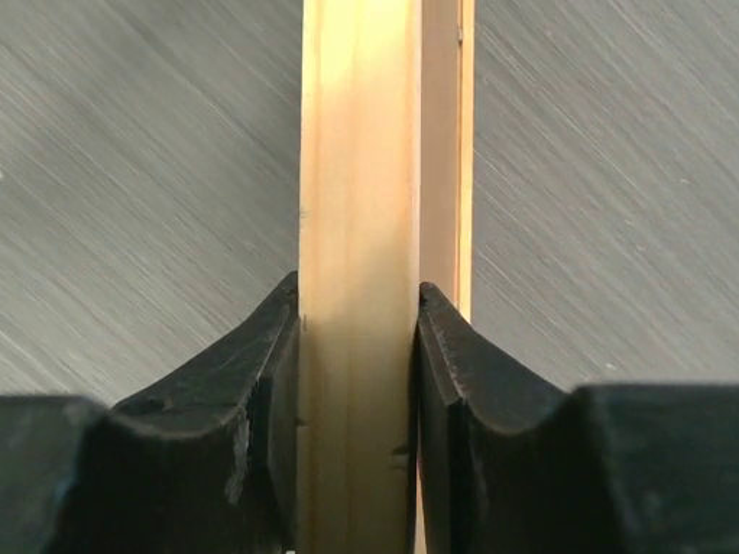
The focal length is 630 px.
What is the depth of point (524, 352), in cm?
45.3
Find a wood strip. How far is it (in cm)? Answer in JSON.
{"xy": [357, 262], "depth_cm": 11.4}
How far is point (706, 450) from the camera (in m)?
0.032
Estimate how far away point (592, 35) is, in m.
0.467
